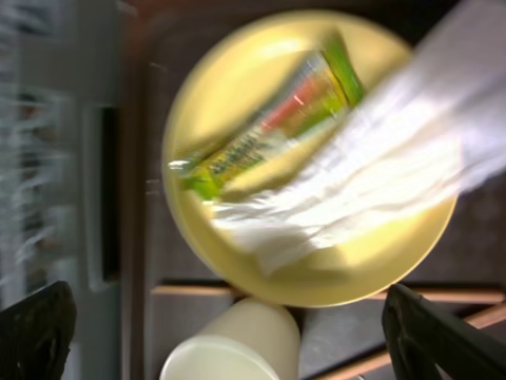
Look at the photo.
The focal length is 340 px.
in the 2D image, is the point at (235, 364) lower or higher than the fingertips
Lower
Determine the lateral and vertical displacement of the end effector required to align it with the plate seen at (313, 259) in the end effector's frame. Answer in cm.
Right 6.4 cm, down 7.8 cm
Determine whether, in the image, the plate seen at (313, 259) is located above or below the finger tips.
Above
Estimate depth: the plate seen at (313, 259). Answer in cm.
24.7 cm
